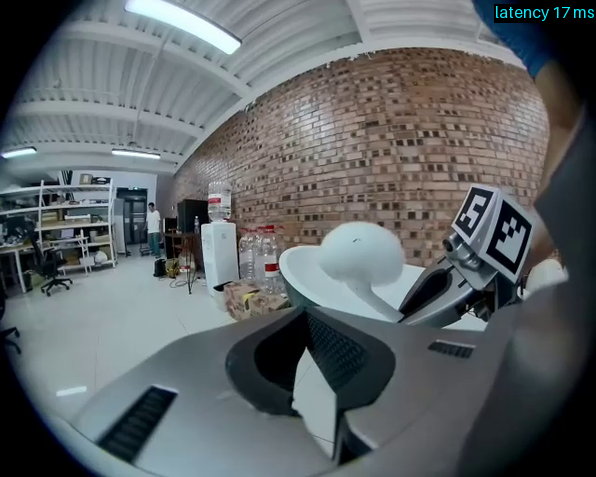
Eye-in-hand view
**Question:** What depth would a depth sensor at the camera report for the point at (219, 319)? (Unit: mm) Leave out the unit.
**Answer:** 1044

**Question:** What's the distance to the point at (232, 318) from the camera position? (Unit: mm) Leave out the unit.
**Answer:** 1078

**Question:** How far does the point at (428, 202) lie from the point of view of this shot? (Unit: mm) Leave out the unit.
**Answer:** 693

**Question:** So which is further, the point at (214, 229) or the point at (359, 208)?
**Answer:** point at (214, 229)

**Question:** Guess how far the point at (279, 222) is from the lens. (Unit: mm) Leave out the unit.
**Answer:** 1289

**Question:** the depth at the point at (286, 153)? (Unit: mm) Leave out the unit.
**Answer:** 1195

